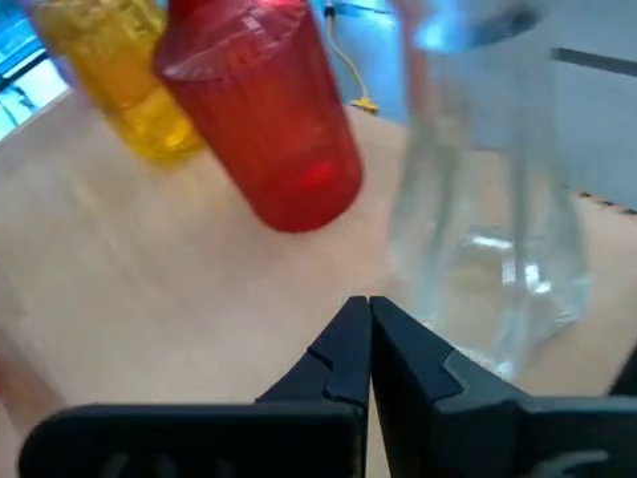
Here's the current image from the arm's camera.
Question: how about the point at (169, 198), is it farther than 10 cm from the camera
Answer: Yes

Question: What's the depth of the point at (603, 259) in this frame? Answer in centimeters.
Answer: About 14.9 cm

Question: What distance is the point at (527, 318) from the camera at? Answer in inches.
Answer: About 5.5 in

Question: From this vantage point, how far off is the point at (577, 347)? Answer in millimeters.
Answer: About 136 mm

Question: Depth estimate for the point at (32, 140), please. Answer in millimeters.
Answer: About 326 mm

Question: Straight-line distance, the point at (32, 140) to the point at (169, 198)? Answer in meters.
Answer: About 0.164 m

